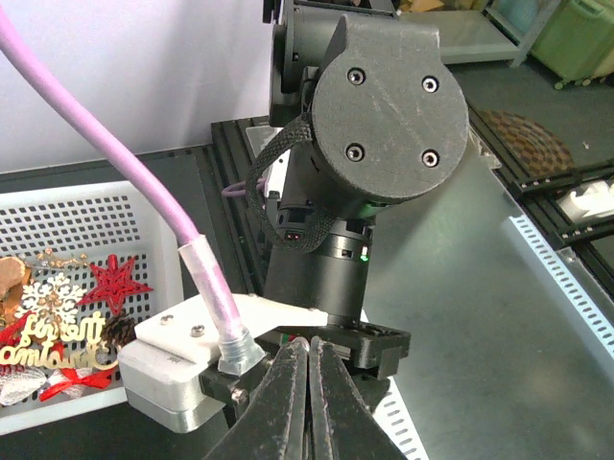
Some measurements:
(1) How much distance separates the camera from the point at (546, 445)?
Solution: 46.6 cm.
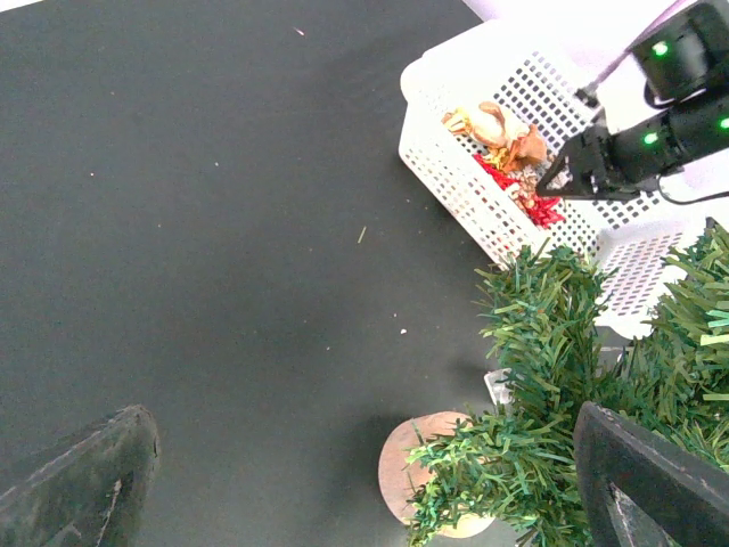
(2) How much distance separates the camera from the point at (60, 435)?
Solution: 30.8 cm.
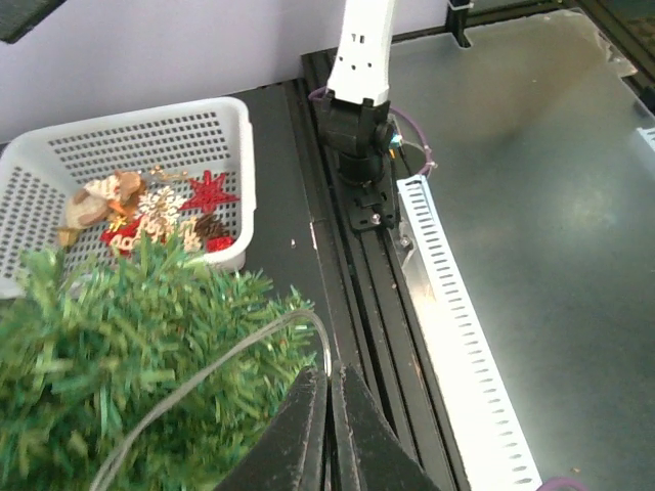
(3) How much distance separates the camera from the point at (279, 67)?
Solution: 76.9 cm.
